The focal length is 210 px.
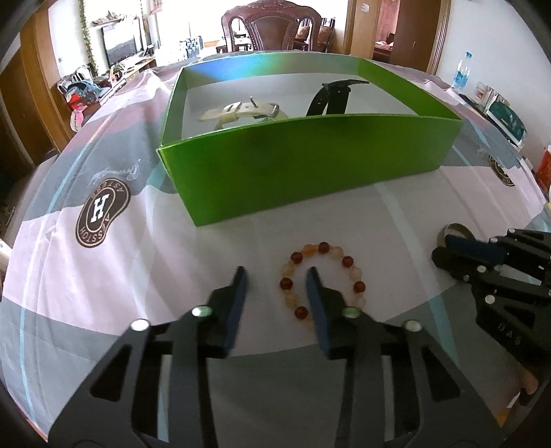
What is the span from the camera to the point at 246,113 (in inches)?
5.48

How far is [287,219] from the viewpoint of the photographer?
0.16 meters

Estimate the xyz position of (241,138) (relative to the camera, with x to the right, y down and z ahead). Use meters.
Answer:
(-0.018, -0.041, 0.103)

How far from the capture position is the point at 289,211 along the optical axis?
0.523 feet

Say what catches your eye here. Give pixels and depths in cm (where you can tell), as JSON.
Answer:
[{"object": "black strap", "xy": [330, 98], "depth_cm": 15.0}, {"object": "bangle", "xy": [456, 228]}, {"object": "water bottle", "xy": [461, 72]}, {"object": "carved wooden chair", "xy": [271, 27]}, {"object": "green box", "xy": [310, 161], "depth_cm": 13.2}, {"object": "patterned cloth", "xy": [103, 275], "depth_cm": 12.2}]

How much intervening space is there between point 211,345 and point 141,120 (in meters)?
0.34

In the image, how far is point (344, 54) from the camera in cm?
165.0

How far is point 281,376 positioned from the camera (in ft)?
0.31

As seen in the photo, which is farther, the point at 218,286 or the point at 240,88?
the point at 240,88

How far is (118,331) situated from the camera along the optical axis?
10.0cm

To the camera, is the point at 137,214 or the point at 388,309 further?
the point at 137,214

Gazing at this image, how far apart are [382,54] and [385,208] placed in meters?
4.23

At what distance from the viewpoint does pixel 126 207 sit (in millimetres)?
158

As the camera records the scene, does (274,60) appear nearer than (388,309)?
No

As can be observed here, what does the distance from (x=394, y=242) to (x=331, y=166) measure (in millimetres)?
76

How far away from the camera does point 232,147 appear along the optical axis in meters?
0.11

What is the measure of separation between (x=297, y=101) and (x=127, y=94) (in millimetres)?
455

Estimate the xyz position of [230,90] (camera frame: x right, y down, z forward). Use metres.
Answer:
(-0.061, -0.175, 0.248)
